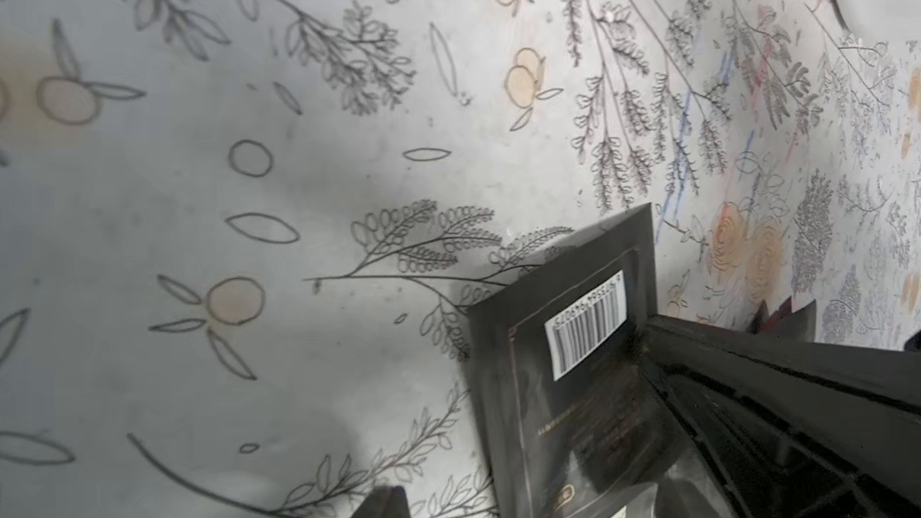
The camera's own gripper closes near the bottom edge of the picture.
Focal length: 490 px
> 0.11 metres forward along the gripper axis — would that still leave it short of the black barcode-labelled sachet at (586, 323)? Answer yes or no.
no
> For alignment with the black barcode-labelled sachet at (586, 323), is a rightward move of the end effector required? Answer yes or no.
yes
